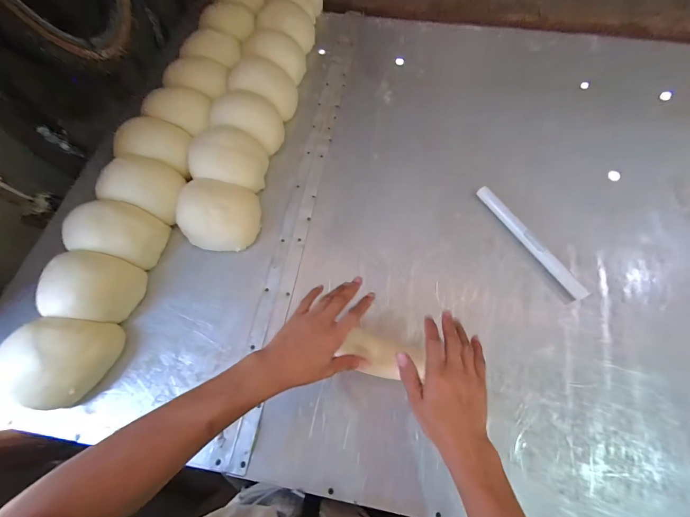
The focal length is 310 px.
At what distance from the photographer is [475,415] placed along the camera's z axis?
33.4cm

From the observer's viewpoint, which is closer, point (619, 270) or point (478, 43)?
point (619, 270)

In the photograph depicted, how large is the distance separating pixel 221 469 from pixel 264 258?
0.31 meters

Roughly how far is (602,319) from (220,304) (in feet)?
1.99

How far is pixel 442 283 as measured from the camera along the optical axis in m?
0.52

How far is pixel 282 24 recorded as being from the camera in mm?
721

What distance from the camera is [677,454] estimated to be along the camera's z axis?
16.62 inches

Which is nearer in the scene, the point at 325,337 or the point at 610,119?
the point at 325,337

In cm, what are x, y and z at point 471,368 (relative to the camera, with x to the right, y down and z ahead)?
(14.8, 12.9, 36.6)

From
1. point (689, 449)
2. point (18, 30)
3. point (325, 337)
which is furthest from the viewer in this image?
point (18, 30)

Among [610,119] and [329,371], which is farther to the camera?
[610,119]

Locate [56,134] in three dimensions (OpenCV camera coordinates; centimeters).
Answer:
(-54.4, -23.4, 59.0)

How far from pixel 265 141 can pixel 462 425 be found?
0.56m

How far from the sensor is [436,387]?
0.35m

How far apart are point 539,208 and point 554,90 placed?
13.04 inches

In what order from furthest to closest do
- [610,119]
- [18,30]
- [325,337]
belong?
1. [610,119]
2. [18,30]
3. [325,337]

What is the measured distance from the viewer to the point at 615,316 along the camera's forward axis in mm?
497

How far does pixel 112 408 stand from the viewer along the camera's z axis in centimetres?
45.0

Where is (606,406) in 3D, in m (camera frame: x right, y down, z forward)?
(0.371, 0.211, 0.445)

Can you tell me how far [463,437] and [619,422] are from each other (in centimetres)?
28.9

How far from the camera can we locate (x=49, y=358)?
40.0 centimetres

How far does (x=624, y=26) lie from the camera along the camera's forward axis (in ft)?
2.62

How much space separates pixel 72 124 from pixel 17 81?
0.11 m
